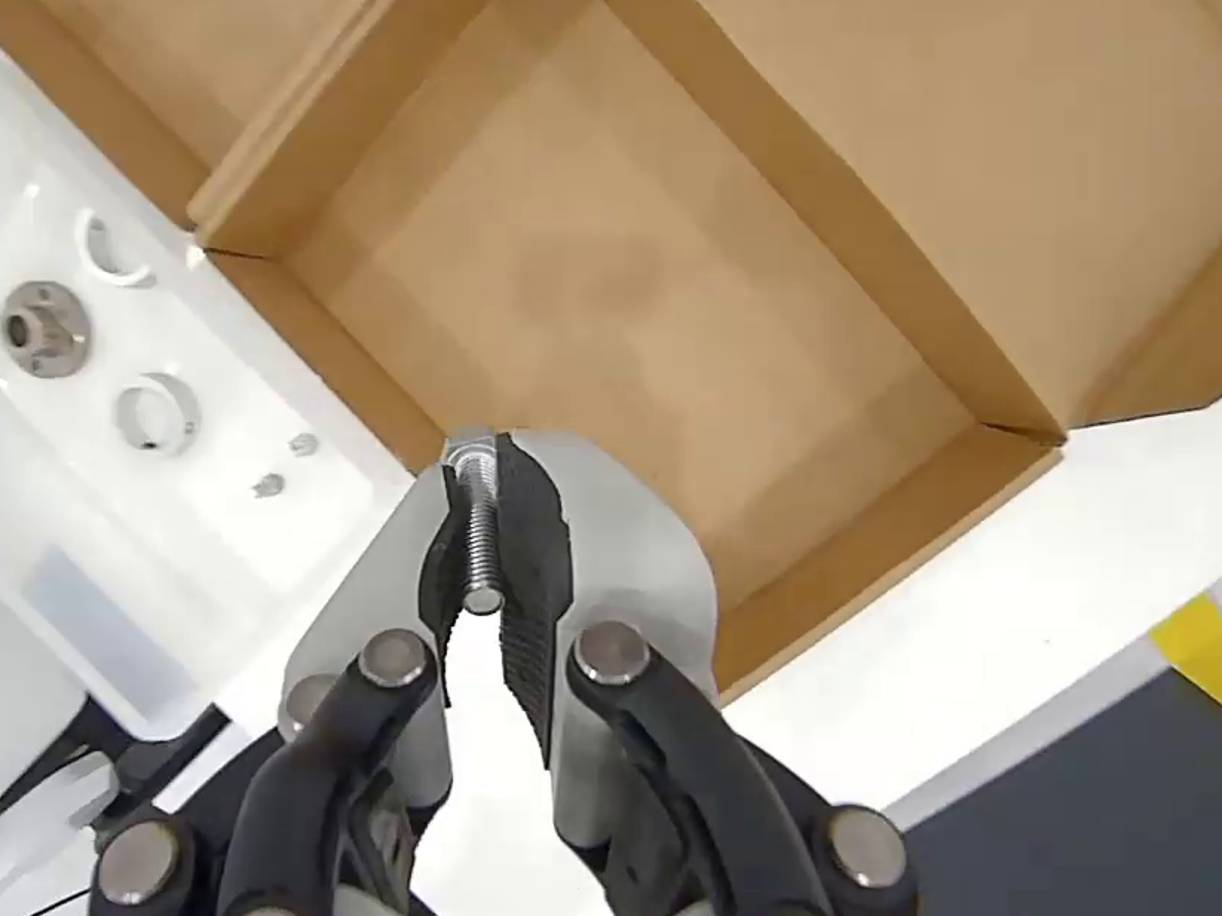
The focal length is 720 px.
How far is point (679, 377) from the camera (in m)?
0.358
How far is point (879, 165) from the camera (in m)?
0.264
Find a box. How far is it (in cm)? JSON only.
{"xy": [832, 119], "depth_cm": 26.2}
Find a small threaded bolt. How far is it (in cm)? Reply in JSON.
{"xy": [475, 462], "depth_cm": 12.6}
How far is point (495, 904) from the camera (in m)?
0.460
